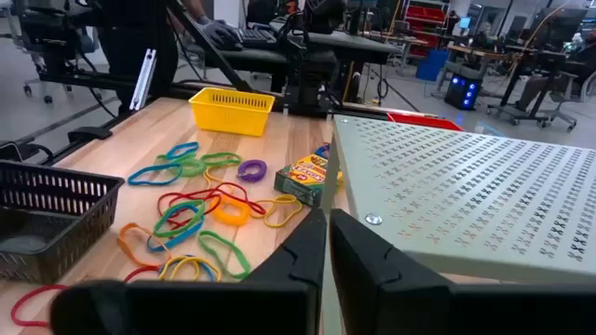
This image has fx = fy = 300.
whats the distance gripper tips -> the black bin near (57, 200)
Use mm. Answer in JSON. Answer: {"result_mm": 349}
